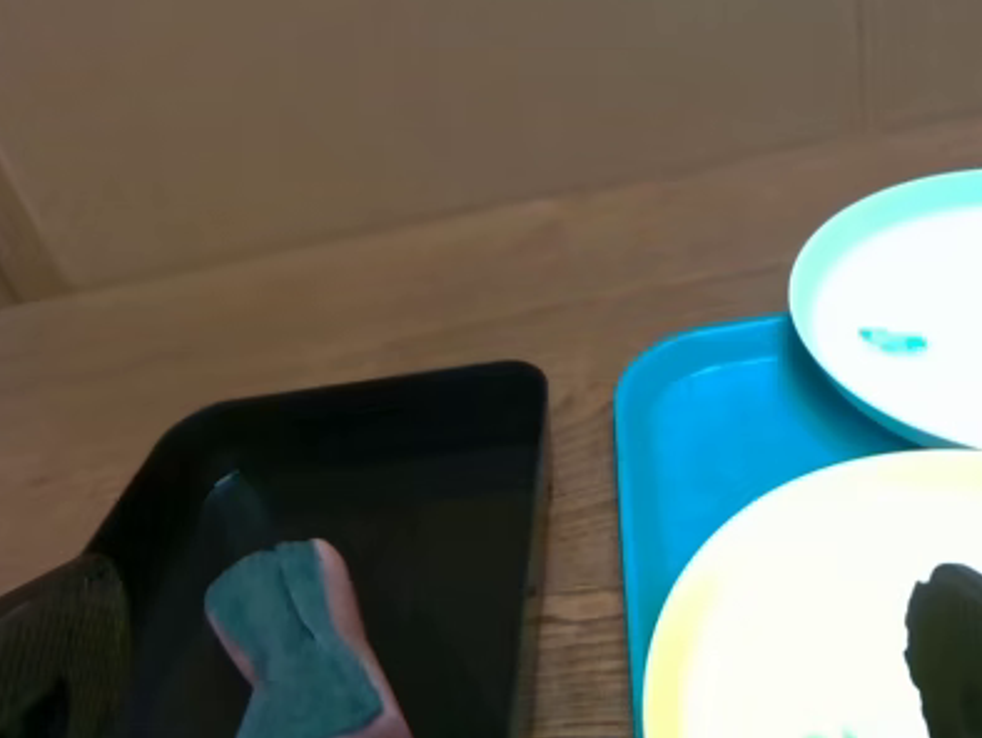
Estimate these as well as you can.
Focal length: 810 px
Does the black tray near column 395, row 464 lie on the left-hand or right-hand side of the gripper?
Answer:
left
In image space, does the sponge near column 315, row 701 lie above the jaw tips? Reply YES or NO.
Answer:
NO
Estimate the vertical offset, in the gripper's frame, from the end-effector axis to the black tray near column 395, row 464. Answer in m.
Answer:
0.159 m down
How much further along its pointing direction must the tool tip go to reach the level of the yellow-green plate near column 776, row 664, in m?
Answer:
0.104 m
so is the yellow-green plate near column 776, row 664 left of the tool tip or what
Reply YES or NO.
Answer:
NO
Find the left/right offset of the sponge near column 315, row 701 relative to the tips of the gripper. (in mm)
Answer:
63 mm to the left
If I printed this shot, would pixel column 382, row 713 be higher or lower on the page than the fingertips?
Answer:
lower
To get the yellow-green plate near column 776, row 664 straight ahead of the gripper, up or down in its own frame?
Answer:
down
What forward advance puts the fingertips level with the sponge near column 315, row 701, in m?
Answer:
0.099 m
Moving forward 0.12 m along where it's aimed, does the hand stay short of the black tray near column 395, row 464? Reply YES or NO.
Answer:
YES
